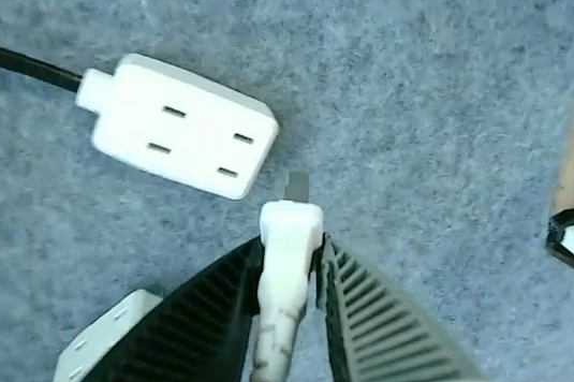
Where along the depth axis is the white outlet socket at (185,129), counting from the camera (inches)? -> Along the camera's viewing axis, the white outlet socket at (185,129) is 6 in out.
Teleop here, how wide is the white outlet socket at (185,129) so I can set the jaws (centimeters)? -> Side to side, the width of the white outlet socket at (185,129) is about 3 cm.
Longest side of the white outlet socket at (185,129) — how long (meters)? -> Lengthwise, the white outlet socket at (185,129) comes in at around 0.06 m.
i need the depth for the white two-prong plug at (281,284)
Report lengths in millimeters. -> The camera sees the white two-prong plug at (281,284) at a depth of 117 mm.
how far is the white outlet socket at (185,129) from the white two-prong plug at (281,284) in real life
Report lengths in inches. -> The distance of the white two-prong plug at (281,284) from the white outlet socket at (185,129) is about 2 in.
